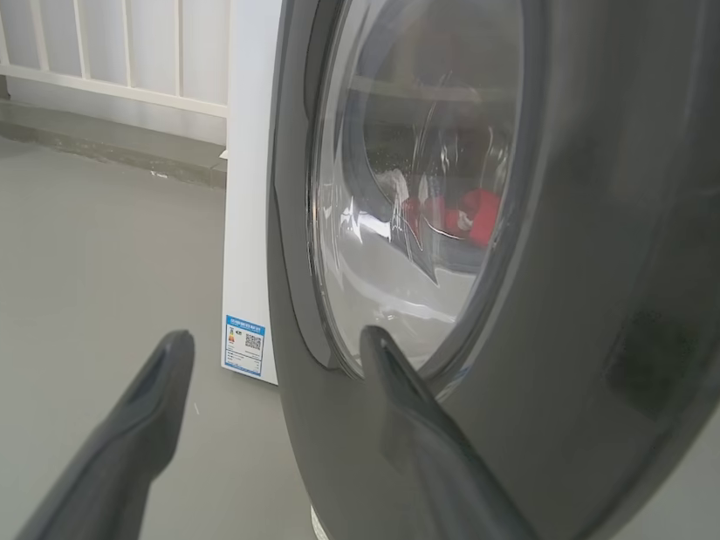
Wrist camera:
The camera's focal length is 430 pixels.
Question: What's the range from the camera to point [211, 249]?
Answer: Point [211, 249] has a depth from the camera of 97.8 cm.

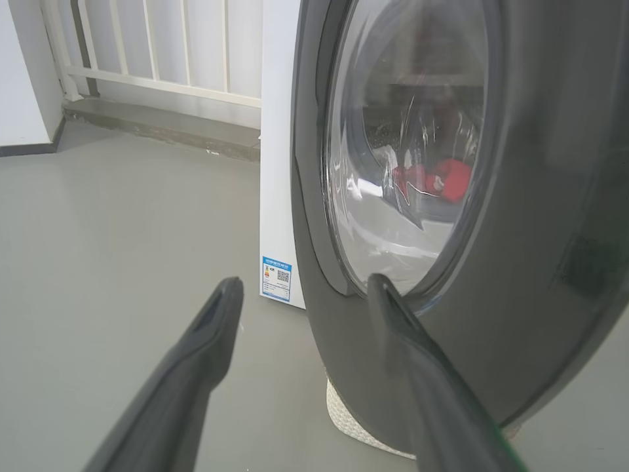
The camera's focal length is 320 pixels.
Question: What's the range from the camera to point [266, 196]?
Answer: Point [266, 196] has a depth from the camera of 58.6 cm.

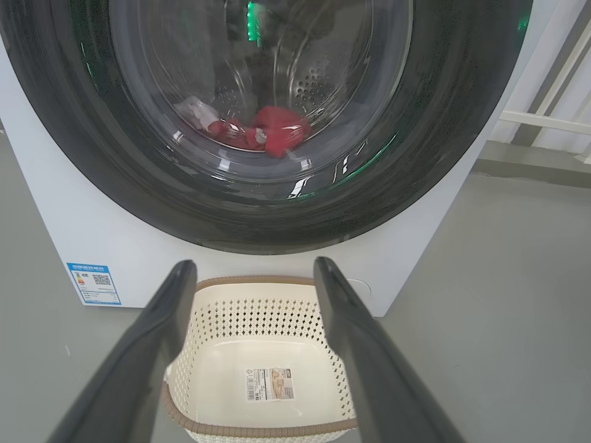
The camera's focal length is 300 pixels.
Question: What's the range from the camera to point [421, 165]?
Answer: Point [421, 165] has a depth from the camera of 38.7 cm.

